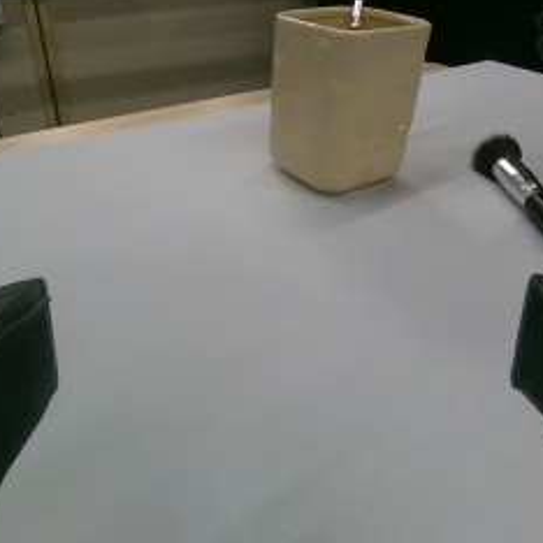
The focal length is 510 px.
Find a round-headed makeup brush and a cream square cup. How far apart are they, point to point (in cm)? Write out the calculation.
Round-headed makeup brush: pixel (500, 165), depth ~ 36.7 cm
Cream square cup: pixel (344, 73), depth ~ 30.1 cm
Offset in the image plane ~ 13.5 cm
Depth offset = 36.7 - 30.1 = 6.6 cm
Total distance = sqrt(offset in the image plane**2 + depth offset**2) = sqrt(13.5**2 + 6.6**2) = 15.0 cm
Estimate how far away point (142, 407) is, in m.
0.207
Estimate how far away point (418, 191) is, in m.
0.364
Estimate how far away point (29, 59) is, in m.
1.367
